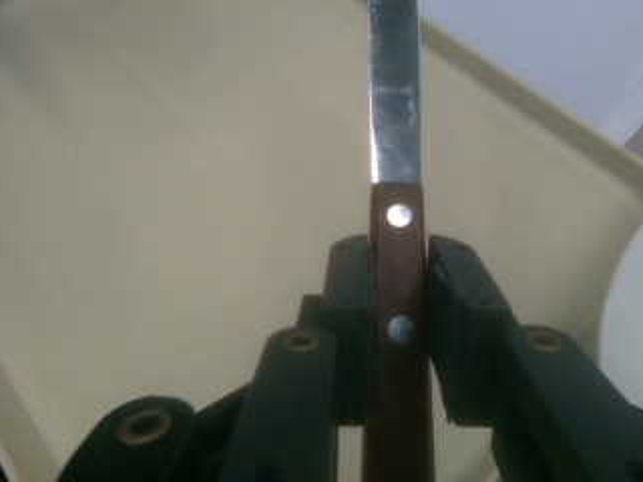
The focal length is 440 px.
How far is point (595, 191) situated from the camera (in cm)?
19.3

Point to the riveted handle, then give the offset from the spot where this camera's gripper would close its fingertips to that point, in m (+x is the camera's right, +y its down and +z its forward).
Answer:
(398, 300), offset (-0.003, 0.006, -0.023)

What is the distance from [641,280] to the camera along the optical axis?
0.144m

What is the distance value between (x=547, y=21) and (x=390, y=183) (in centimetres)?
22.5

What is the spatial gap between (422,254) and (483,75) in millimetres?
171

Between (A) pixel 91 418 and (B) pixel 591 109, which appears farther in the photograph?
(B) pixel 591 109

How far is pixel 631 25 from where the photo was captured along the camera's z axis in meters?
0.238

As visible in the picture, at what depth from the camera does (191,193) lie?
0.215m

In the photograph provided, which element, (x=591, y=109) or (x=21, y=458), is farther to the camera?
(x=591, y=109)

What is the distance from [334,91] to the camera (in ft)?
0.763

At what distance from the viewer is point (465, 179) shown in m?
0.203

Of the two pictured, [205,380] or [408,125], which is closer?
[408,125]

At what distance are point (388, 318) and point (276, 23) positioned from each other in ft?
0.745

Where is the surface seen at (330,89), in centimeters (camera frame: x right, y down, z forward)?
(0.5, -8.1, 23.4)

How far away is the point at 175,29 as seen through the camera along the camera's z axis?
0.863ft

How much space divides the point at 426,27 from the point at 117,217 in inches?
7.41

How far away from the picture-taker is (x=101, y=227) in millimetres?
213

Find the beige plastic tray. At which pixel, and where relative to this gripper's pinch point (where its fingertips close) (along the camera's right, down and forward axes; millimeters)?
(133, 201), offset (-108, -25, 105)

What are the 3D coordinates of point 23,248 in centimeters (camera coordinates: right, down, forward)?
(-13.7, 0.3, 21.3)
